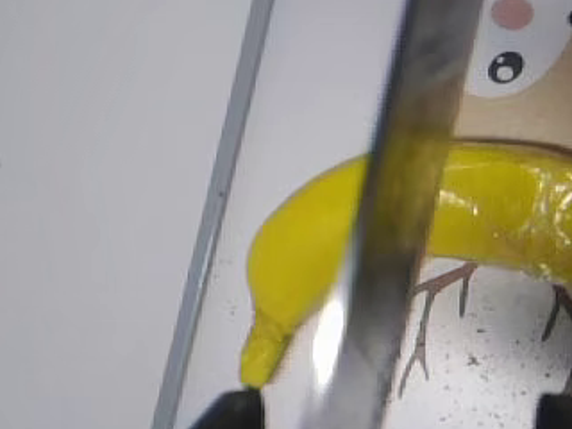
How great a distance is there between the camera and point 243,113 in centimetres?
30.7

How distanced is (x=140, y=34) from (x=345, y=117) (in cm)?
8.6

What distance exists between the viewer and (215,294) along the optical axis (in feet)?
1.011

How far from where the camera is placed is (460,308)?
274mm

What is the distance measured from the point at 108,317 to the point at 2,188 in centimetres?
6.6

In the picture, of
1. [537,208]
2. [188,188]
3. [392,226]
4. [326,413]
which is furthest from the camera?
[188,188]

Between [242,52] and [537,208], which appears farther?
[242,52]

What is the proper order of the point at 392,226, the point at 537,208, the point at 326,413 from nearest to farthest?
the point at 537,208 < the point at 392,226 < the point at 326,413

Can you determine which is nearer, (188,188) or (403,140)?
(403,140)

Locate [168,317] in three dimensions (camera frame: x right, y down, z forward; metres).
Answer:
(-0.042, 0.037, 0.321)

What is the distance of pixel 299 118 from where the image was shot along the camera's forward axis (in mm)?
298

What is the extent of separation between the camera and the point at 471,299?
0.896ft

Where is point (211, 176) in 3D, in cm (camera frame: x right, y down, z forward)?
(-2.6, -1.3, 31.3)

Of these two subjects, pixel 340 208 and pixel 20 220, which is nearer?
pixel 340 208

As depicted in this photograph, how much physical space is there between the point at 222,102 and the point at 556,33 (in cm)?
11.7

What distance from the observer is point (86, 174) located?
335 millimetres

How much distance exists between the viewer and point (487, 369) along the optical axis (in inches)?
10.66

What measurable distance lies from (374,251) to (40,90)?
15.3 centimetres

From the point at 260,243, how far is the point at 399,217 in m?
0.046

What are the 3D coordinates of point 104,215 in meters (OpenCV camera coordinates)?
(-0.066, 0.000, 0.332)

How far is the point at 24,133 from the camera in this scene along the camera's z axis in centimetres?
34.6

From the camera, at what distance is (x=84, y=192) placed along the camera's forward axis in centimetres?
33.5

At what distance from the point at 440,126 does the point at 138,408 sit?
15.0 centimetres
